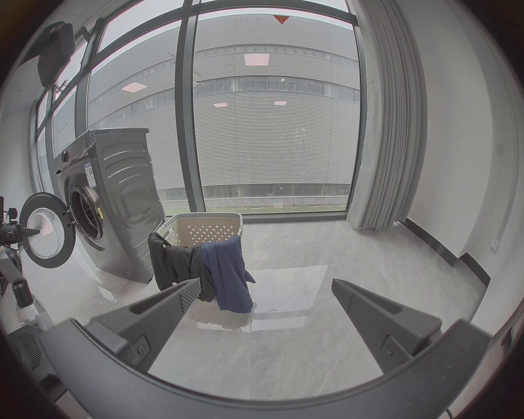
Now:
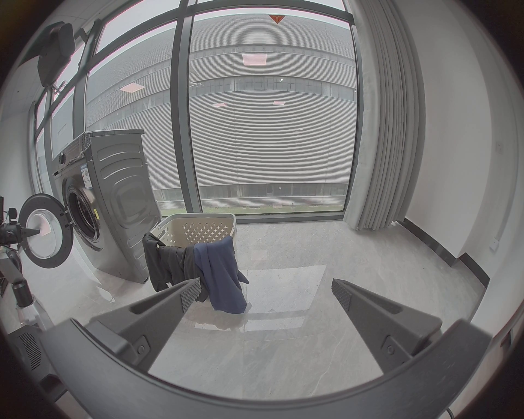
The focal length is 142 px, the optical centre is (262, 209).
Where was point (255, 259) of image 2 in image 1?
[260, 259]
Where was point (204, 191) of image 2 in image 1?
[205, 191]
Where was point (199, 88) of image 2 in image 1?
[201, 88]
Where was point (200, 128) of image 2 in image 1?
[200, 128]
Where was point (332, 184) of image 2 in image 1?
[333, 184]
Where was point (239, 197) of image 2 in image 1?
[240, 197]
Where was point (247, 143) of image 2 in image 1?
[252, 142]
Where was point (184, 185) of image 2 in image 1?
[188, 185]
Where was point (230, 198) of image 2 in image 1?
[231, 198]
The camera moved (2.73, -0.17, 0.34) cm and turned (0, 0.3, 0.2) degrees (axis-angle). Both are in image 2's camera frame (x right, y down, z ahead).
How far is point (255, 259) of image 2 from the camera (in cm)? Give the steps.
Same point in image 1: (260, 259)
Lens distortion: small
Corrected for the turn = (260, 259) rotated by (0, -0.3, -0.2) degrees = (259, 259)
Disparity in x = 259 - 255 = 4 px, too small to triangulate
Depth: about 87.4 cm
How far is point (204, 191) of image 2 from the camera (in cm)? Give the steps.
Same point in image 1: (205, 191)
Lens distortion: small
Corrected for the turn = (205, 191) rotated by (0, -0.3, -0.2) degrees = (204, 191)
Disparity in x = 204 - 204 = 0 px, too small to triangulate
Depth: about 121.4 cm
